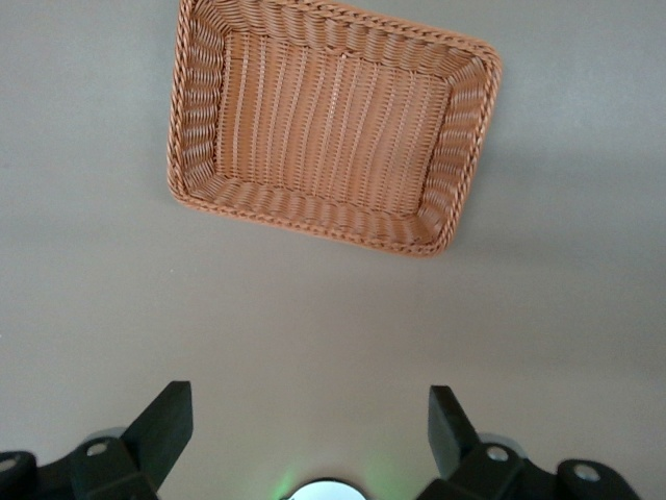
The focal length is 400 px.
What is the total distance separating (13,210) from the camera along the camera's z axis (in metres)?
0.54

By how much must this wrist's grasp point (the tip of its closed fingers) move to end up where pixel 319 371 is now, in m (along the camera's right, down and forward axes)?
(-0.015, 0.116, 0.453)

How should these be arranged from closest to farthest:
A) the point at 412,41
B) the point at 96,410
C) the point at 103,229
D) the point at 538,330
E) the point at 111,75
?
1. the point at 412,41
2. the point at 111,75
3. the point at 103,229
4. the point at 538,330
5. the point at 96,410

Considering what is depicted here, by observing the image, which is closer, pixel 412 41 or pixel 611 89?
pixel 412 41

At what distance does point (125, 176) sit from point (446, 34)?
0.42 m

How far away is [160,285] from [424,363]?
0.40 m

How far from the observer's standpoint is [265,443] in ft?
2.17

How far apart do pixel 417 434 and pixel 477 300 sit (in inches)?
9.83

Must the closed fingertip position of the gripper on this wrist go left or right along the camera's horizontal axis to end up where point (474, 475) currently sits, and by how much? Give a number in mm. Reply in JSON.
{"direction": "right", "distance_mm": 43}

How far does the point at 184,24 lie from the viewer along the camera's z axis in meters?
0.41

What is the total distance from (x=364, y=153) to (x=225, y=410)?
0.45 m

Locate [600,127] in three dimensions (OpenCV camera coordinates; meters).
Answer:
(0.332, -0.159, 0.502)

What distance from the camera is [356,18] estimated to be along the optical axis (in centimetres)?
41.1

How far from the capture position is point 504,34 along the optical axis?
0.47 meters

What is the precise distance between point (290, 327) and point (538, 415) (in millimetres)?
420

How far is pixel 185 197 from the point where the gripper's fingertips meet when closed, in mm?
372

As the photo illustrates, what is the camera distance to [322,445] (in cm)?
66.3

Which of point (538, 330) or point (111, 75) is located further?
point (538, 330)

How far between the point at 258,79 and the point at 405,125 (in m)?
0.19

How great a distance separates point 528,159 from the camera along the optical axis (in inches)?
20.27

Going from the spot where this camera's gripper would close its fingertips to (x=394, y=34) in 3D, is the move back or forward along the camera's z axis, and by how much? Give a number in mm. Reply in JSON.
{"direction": "forward", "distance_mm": 259}

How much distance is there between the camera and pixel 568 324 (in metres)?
0.59

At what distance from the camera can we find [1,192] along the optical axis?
533mm

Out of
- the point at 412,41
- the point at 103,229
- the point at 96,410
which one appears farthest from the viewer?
the point at 96,410

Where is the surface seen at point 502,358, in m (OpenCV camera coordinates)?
(0.251, 0.158, 0.607)

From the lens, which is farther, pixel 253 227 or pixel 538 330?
pixel 538 330

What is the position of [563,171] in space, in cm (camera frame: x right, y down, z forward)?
(29.4, -10.8, 51.9)
